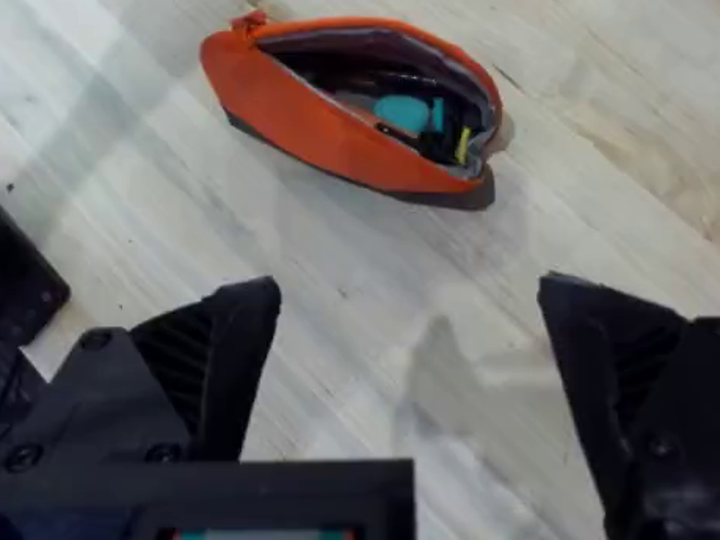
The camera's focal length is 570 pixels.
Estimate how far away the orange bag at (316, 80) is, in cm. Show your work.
True span ≈ 21.2 cm
Edges: (206, 41), (488, 141)
Span in the image = √((488 - 206)² + (141 - 41)²) = 299 px
Depth = focal length · true span / span in the image = 570 · 21.2 / 299 = 40.4 cm
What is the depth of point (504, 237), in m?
0.431
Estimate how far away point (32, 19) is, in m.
0.535
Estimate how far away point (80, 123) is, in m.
0.514
